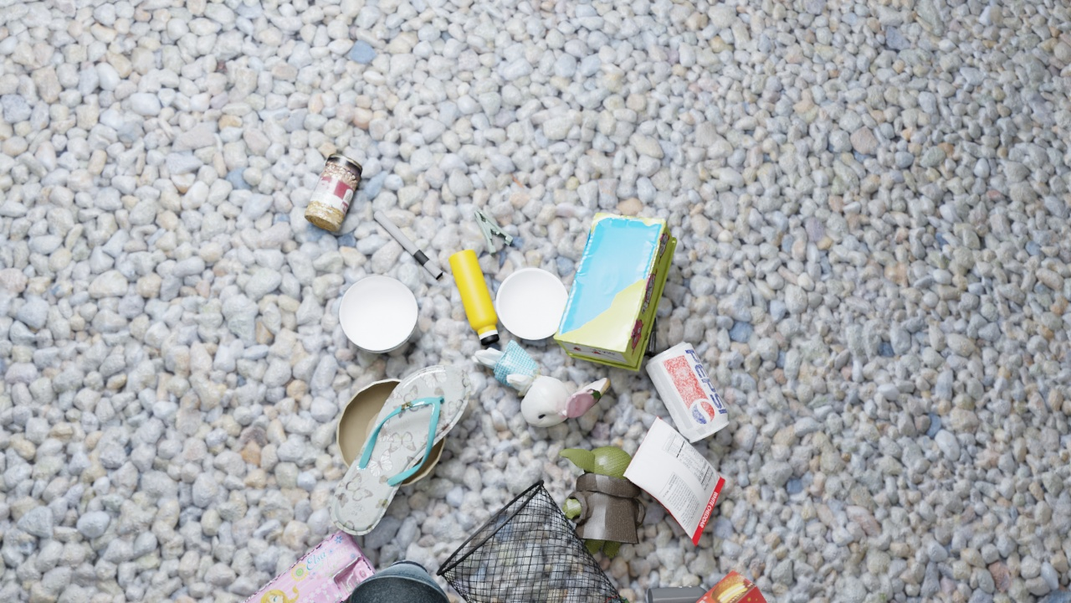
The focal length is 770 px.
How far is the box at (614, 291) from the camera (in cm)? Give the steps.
Opposite edges: (636, 217), (594, 362)
Physical size across the view: about 22.6 cm
Apparent size = sqrt((636 - 594)^2 + (362 - 217)^2) = 151 px
Depth = focal length * physical size / apparent size = 770 * 22.6 / 151 = 115.2 cm
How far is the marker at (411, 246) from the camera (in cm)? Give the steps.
Opposite edges: (374, 212), (443, 277)
Physical size across the view: about 14.7 cm
Apparent size = sqrt((443 - 374)^2 + (277 - 212)^2) = 95 px
Depth = focal length * physical size / apparent size = 770 * 14.7 / 95 = 119.1 cm
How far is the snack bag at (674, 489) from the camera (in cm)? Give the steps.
Opposite edges: (657, 418), (696, 544)
Physical size across the view: about 19.2 cm
Apparent size = sqrt((696 - 657)^2 + (544 - 418)^2) = 132 px
Depth = focal length * physical size / apparent size = 770 * 19.2 / 132 = 112.0 cm
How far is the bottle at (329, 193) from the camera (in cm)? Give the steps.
Opposite edges: (349, 158), (319, 228)
Physical size across the view: about 11.6 cm
Apparent size = sqrt((349 - 319)^2 + (228 - 158)^2) = 76 px
Depth = focal length * physical size / apparent size = 770 * 11.6 / 76 = 117.5 cm
